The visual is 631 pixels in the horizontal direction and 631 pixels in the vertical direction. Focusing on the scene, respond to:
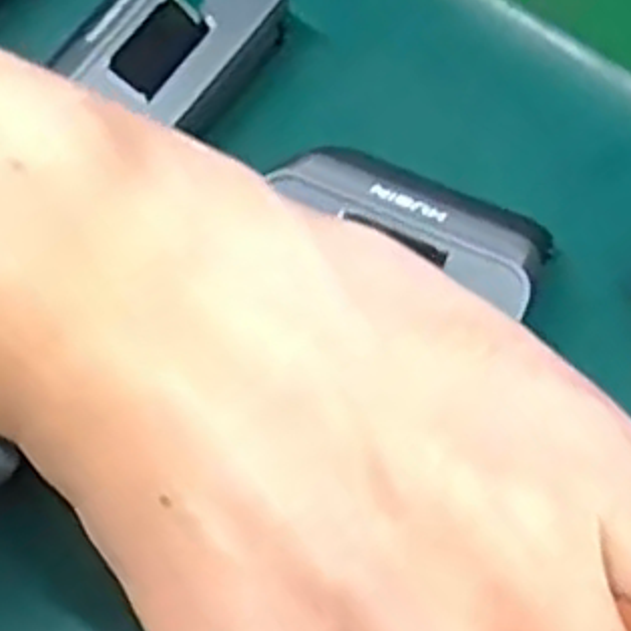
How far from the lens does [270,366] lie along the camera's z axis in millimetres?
169

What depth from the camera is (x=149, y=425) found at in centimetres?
17.1

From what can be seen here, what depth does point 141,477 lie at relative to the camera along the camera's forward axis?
0.171 meters

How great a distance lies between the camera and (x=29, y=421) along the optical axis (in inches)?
7.20

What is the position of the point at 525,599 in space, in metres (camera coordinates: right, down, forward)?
(0.029, 0.039, 0.154)

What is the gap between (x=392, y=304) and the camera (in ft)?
0.579

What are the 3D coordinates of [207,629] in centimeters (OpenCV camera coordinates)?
(-1.5, 4.4, 16.2)

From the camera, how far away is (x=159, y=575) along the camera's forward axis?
0.554ft

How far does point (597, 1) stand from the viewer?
36.0cm

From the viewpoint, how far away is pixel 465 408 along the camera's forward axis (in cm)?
16.8

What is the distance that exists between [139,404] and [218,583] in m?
0.029

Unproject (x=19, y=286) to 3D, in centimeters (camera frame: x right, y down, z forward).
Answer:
(-4.2, -0.4, 17.5)

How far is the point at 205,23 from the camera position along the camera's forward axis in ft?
1.076
